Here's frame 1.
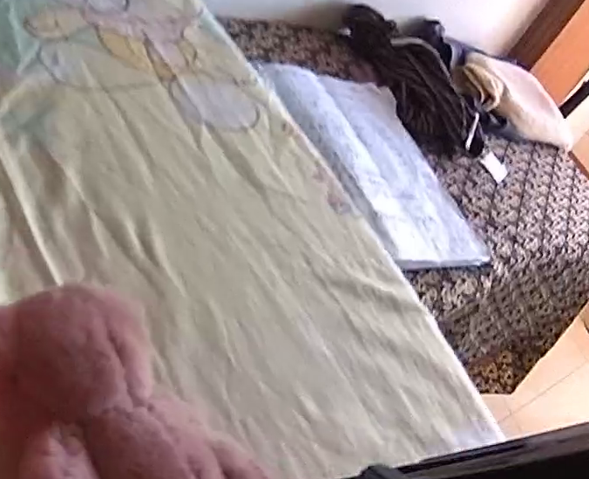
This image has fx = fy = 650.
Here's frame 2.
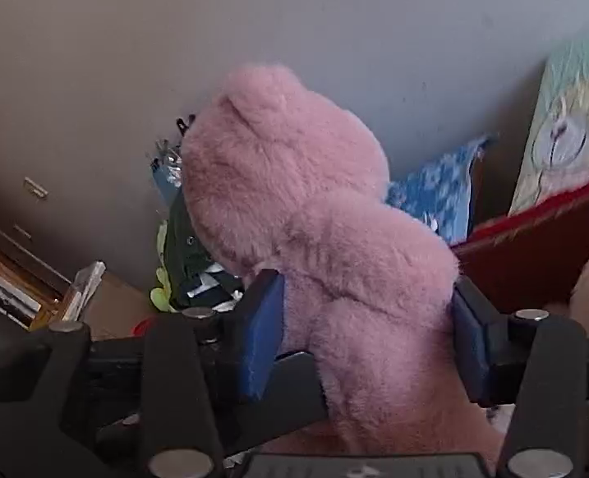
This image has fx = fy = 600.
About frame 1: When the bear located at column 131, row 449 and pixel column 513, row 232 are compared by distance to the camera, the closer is the bear located at column 131, row 449.
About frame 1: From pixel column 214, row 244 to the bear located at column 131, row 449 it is 0.182 meters.
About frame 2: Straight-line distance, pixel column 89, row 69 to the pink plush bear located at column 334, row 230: 1.046 meters.
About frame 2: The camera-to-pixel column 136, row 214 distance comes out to 1.535 meters.
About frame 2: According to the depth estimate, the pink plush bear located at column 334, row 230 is 0.131 meters from the camera.
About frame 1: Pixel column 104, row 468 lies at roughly 0.178 meters from the camera.
